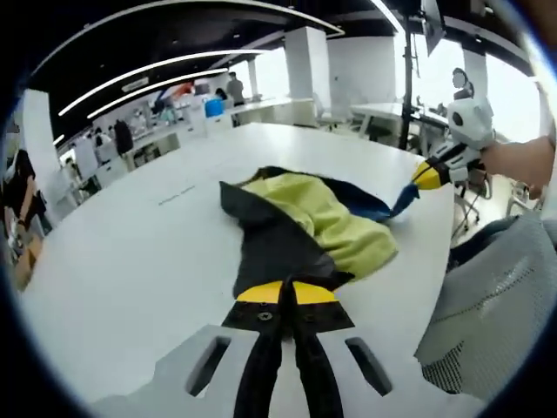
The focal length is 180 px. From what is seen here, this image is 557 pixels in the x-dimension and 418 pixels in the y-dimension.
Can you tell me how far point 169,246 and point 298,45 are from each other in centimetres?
488.2

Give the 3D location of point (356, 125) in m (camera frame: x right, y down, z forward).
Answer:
(0.969, -1.080, 2.260)

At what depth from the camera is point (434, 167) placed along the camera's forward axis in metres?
0.205

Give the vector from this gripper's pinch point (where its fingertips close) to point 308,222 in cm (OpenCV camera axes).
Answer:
(3.3, -2.5, 12.9)

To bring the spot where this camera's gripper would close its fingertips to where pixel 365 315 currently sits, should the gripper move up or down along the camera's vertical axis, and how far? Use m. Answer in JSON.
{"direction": "down", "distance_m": 0.077}

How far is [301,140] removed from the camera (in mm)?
703

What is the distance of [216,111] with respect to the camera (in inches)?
88.44

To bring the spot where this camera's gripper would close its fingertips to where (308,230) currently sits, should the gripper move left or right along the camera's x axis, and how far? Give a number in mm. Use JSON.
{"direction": "right", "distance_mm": 33}

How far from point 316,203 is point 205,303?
0.215 m

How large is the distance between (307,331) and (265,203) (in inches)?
9.07

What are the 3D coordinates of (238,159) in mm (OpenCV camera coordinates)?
(-159, -147, 587)

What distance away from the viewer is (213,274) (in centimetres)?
23.5

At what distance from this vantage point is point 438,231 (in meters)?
0.248

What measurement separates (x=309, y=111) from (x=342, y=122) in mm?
683

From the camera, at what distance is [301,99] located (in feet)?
10.349

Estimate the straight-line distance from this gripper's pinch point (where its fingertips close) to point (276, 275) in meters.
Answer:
0.077

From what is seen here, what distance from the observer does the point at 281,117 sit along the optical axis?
2.922 meters

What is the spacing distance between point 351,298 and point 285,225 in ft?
0.420

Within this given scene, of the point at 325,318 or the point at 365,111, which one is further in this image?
the point at 365,111

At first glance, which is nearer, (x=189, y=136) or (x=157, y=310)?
(x=157, y=310)

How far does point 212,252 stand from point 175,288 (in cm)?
8.5

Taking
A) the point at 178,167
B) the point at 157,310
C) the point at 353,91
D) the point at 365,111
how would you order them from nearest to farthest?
the point at 157,310 < the point at 178,167 < the point at 365,111 < the point at 353,91

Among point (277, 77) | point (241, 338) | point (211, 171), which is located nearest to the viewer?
point (241, 338)

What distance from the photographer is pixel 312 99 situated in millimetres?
3201

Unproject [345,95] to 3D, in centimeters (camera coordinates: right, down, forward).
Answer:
(155.6, -287.2, 409.9)

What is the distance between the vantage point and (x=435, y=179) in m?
0.198

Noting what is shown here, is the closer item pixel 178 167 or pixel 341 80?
pixel 178 167
